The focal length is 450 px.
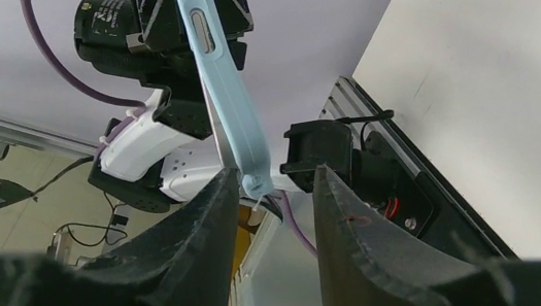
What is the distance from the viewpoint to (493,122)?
0.439 metres

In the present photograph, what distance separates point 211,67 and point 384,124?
502 millimetres

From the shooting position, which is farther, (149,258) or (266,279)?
(266,279)

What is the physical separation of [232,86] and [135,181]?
0.449 meters

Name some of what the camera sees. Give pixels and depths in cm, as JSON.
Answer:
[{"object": "case", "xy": [200, 34], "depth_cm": 15.5}]

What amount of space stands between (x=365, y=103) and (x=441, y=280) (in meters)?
0.681

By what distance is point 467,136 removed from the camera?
0.467 metres

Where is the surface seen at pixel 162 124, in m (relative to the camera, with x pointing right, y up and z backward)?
(-0.107, 0.029, -0.441)

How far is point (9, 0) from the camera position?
0.690 m

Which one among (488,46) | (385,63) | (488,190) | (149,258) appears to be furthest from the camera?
(385,63)

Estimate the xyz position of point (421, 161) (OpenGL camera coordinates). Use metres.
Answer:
(0.180, -0.009, -0.526)

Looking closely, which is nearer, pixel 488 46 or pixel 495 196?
pixel 495 196

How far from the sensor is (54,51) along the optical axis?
742 millimetres

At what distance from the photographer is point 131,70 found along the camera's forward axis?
37.3cm

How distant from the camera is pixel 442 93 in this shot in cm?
52.7

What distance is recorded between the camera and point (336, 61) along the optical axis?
80.8 cm

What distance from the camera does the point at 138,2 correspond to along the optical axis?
26.4cm

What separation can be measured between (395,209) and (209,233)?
1.572 feet
